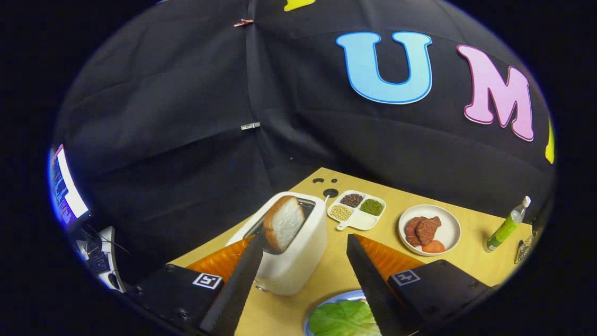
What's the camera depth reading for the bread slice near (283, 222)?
24.8 cm
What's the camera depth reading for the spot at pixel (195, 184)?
70.6 cm
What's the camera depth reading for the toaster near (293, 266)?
22.2 cm
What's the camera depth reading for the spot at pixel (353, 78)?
52.2 cm
